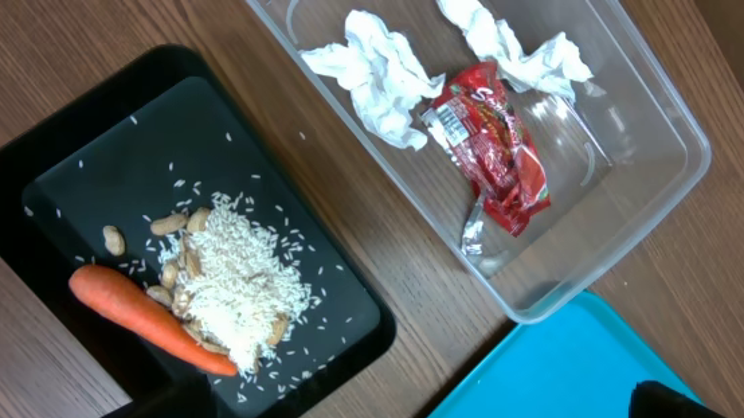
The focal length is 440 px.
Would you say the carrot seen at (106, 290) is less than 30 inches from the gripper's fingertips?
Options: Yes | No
Yes
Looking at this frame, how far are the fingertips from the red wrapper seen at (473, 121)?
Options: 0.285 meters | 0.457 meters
0.285 meters
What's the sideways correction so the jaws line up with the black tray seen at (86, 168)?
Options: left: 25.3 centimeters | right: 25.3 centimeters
left: 25.3 centimeters
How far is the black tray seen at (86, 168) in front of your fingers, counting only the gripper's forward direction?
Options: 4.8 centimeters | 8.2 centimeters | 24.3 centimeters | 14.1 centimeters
24.3 centimeters
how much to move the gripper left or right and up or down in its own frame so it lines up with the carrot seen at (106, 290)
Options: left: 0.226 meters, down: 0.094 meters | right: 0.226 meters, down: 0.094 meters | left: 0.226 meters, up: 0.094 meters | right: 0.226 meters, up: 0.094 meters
left: 0.226 meters, down: 0.094 meters
